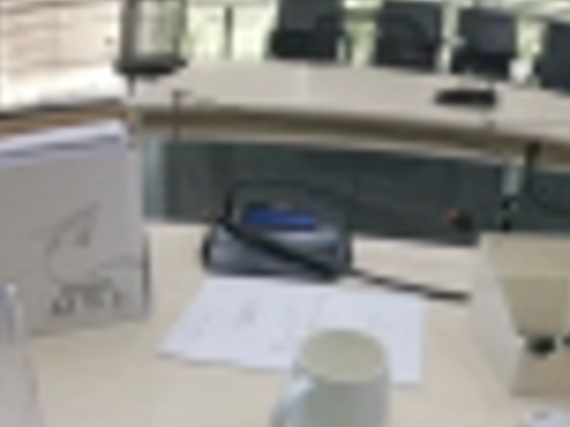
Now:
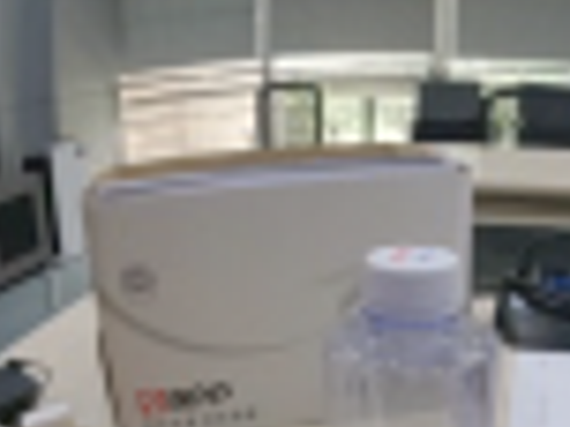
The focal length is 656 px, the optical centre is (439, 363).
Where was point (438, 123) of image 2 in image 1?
[295, 34]
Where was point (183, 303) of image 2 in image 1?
out of view
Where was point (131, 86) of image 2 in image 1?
out of view
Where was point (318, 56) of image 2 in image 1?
out of view
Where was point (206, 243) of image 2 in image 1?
out of view
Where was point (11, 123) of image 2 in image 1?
out of view
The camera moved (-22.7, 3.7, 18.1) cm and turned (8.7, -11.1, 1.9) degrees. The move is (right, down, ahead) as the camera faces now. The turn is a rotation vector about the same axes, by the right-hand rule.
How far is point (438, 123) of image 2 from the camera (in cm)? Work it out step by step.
Same point in image 1: (295, 34)
Lens distortion: too large to triangulate
Depth: about 446.9 cm
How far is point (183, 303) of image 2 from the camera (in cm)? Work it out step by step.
Same point in image 1: out of view, so can't triangulate
Depth: about 48.7 cm
